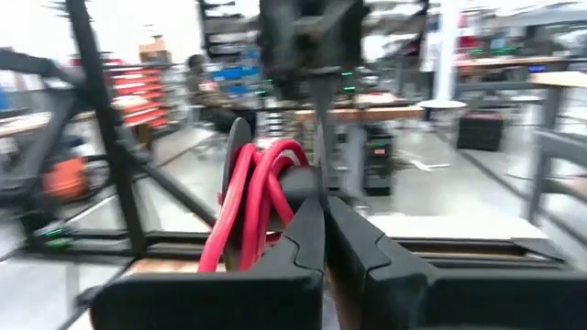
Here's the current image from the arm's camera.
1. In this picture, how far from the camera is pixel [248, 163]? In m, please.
0.114 metres
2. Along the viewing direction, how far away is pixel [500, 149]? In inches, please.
135.4 inches
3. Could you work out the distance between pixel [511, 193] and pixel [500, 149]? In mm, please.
1267 millimetres
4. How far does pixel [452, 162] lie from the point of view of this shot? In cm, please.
320.5 centimetres
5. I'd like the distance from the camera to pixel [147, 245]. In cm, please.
58.0 centimetres
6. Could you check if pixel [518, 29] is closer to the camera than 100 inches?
no
